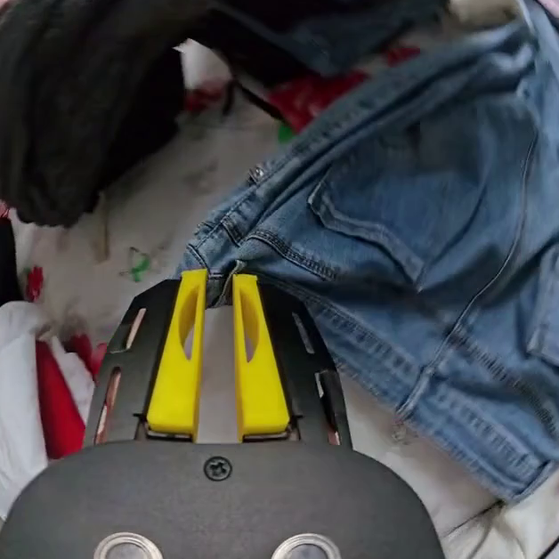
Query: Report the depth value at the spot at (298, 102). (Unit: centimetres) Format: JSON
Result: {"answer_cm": 29.4}
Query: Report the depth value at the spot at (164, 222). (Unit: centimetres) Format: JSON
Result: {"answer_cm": 30.3}
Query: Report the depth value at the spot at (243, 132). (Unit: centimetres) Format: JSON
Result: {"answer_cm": 30.2}
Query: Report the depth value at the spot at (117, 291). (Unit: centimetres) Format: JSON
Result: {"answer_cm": 30.1}
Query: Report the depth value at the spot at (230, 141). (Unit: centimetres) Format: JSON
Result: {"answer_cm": 30.3}
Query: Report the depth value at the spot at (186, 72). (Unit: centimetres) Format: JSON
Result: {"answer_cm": 34.1}
